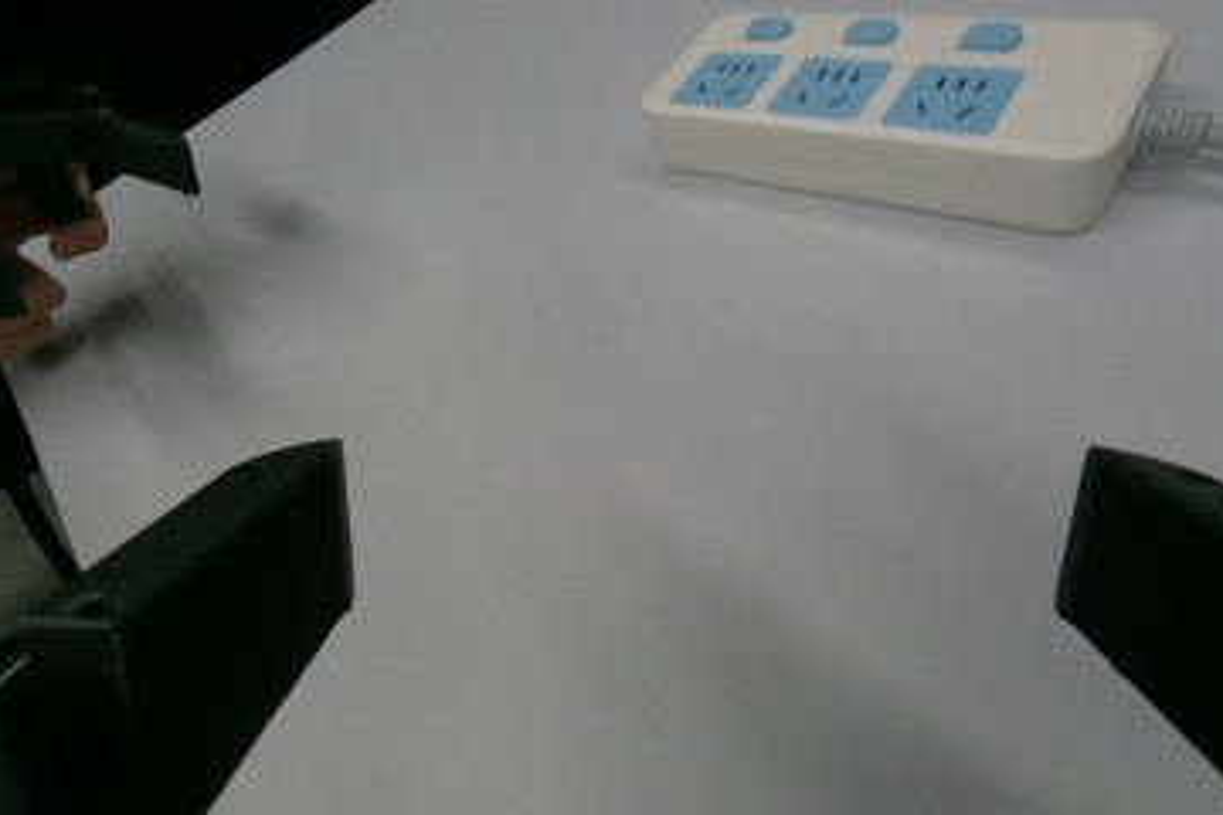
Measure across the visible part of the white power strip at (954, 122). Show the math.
Actual span ~ 15.9 cm
Endpoints: (646, 117), (1135, 126)
Span in pixels = sqrt((1135 - 646)**2 + (126 - 117)**2) = 489 px
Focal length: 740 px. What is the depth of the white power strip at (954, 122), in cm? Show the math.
Depth = focal length * actual span / span in pixels = 740 * 15.9 / 489 = 24.1 cm
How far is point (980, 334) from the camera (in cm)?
21.1
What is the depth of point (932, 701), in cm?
16.0
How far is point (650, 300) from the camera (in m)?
0.263
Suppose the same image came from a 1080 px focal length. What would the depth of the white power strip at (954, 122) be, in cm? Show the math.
Depth = focal length * actual span / span in pixels = 1080 * 15.9 / 489 = 35.1 cm
